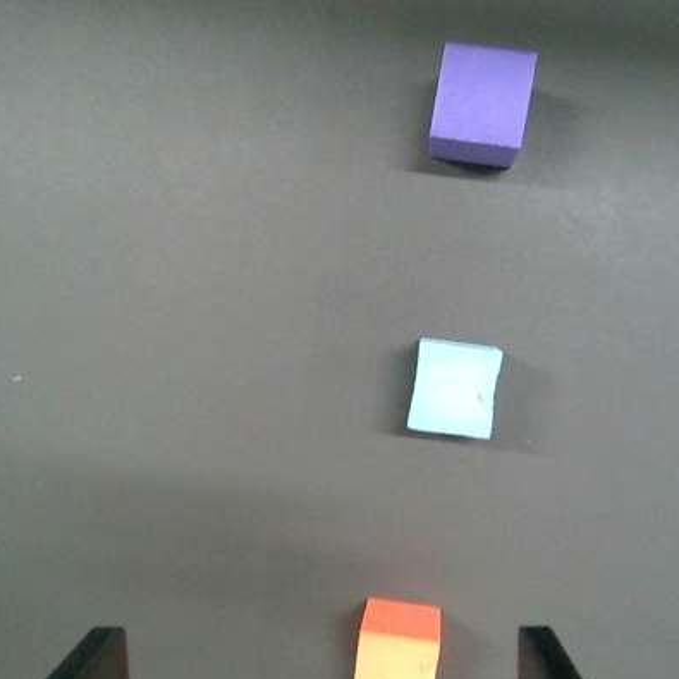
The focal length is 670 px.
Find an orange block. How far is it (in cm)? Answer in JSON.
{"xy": [401, 631], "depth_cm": 50.0}
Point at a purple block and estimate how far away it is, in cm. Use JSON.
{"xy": [483, 90], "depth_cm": 43.4}
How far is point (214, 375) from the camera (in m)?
0.537
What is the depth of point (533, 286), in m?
0.499
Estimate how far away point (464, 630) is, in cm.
54.2
